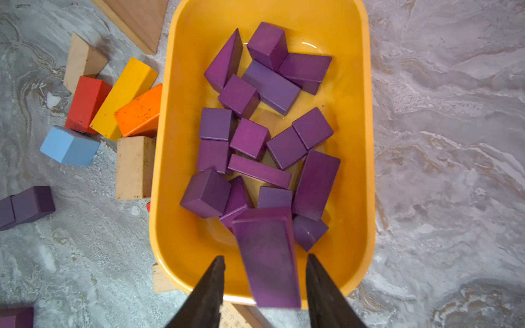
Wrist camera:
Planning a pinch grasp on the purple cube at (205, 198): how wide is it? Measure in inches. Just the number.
1.5
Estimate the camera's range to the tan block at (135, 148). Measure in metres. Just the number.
0.186
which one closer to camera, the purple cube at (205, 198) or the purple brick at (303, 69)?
purple cube
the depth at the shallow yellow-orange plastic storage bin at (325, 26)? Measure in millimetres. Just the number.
182
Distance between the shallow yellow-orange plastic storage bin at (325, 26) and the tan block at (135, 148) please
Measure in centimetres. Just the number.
22.1
